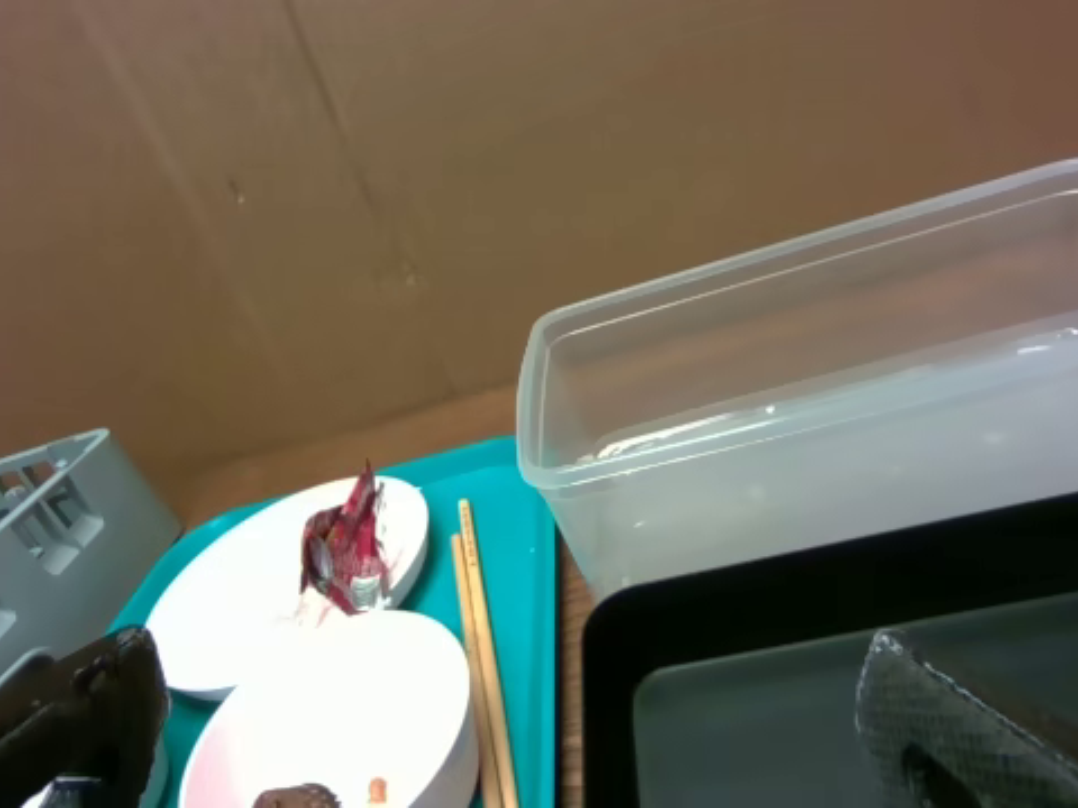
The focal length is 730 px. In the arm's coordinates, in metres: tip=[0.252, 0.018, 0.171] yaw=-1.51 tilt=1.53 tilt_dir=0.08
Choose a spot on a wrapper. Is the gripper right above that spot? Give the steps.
Wrapper: pixel (346, 551)
Going straight down, the gripper lands: below the image
Gap right in the image ≈ -0.154 m
Gap up in the image ≈ 0.268 m
Image right, in the arm's axes = (cos(yaw), sin(yaw)) = (cos(-1.51), sin(-1.51)) = (0.061, -0.998)
Image up, in the arm's axes = (-sin(yaw), cos(yaw)) = (0.998, 0.061)
Move = gap right * image right + gap up * image up = -0.154 * (0.061, -0.998) + 0.268 * (0.998, 0.061) = (0.258, 0.170) m
Goal = tip + move = (0.252, 0.018) + (0.258, 0.170) = (0.510, 0.188) m
Length of the move = sqrt(0.258^2 + 0.170^2) = 0.309 m
Lined up (within 0.02 m)? 0.309 >= 0.02, so no
